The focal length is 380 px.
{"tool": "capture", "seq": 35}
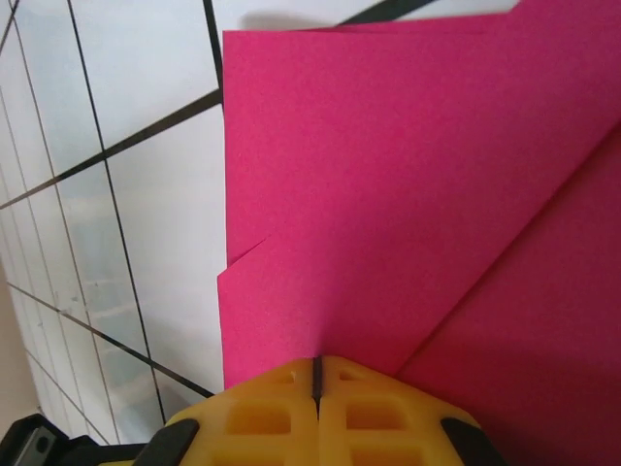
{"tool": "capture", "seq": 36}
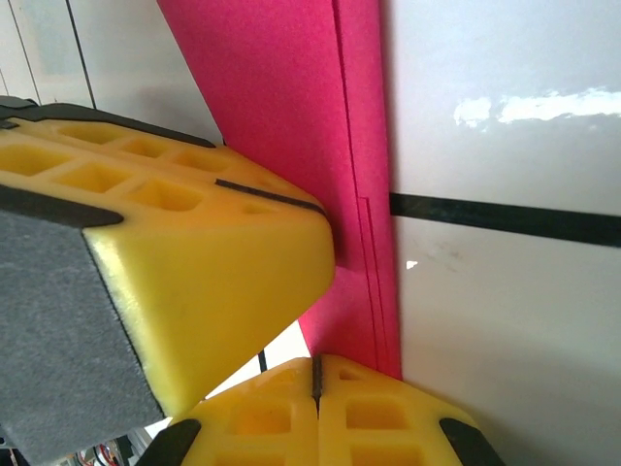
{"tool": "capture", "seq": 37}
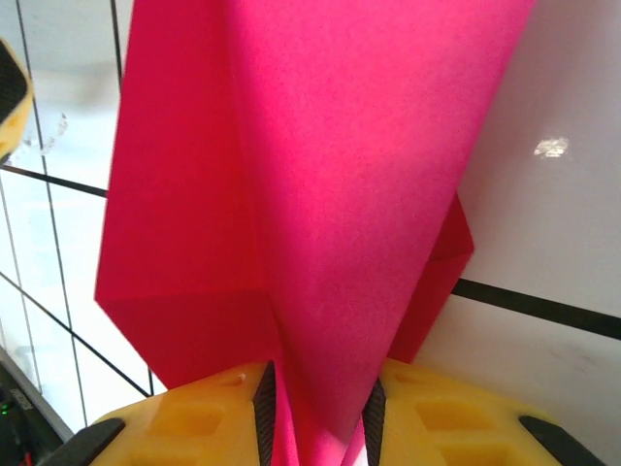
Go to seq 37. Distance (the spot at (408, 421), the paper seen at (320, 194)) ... 0.040 meters
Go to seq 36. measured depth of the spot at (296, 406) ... 0.067 meters
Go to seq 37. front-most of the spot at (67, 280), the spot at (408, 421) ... the spot at (408, 421)
